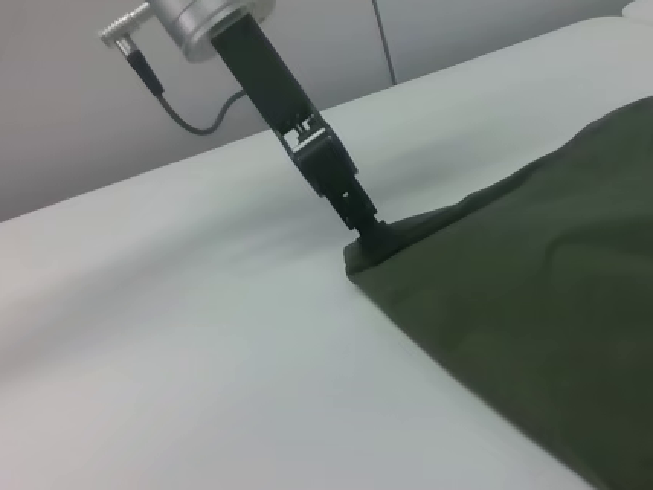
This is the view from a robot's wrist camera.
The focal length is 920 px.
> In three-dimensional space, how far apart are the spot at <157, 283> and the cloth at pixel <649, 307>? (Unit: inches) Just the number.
12.2
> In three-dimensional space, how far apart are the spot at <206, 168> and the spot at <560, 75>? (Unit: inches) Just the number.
11.5
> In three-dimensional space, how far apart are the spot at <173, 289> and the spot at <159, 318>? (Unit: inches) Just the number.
1.3
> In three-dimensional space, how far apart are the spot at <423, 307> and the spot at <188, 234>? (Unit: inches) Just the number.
9.4
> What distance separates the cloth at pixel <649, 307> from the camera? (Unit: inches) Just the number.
16.0
